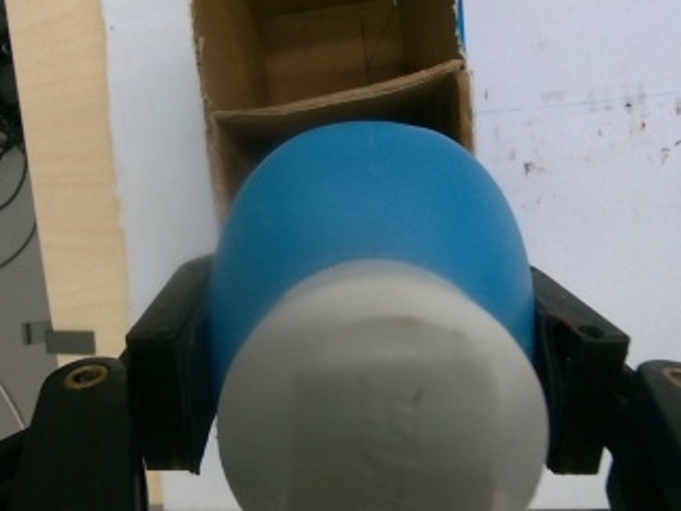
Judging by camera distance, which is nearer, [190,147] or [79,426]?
[79,426]

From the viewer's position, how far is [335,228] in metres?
0.075

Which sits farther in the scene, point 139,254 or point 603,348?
point 139,254

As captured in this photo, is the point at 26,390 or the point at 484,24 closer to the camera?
the point at 484,24

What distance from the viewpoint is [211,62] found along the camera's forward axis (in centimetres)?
18.0

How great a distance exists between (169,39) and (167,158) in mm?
86

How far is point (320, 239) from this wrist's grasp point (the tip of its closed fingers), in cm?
4.0

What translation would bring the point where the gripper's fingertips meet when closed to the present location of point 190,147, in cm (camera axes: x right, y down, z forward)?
(-11.4, -8.7, 22.2)

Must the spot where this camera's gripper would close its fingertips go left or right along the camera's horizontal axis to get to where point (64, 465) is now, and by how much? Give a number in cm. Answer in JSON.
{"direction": "left", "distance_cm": 3.5}

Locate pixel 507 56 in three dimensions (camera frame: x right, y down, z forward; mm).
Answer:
(114, -137, 324)

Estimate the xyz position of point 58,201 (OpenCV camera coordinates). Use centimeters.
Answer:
(-23.0, -4.4, 35.7)

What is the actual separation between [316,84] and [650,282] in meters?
0.273

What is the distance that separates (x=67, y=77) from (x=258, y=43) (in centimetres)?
16.6

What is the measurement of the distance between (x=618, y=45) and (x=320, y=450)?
0.363m

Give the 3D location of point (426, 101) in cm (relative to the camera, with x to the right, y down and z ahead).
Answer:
(3.6, -6.6, 19.9)

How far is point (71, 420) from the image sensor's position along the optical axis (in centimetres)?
5.9

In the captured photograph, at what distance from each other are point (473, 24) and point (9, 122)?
3.243ft

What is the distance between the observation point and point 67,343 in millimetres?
371

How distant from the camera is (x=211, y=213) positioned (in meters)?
0.339

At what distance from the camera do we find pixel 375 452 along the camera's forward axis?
0.058 meters

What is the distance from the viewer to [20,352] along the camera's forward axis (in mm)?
1005

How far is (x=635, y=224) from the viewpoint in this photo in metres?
0.334

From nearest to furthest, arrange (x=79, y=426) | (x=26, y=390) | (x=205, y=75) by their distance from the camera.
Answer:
(x=79, y=426), (x=205, y=75), (x=26, y=390)

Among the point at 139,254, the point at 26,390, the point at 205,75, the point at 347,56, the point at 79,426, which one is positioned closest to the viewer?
the point at 79,426

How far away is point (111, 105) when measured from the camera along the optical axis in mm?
336

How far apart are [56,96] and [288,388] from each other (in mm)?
389

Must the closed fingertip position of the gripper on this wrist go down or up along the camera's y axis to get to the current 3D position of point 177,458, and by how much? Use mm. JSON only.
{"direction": "down", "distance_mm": 27}
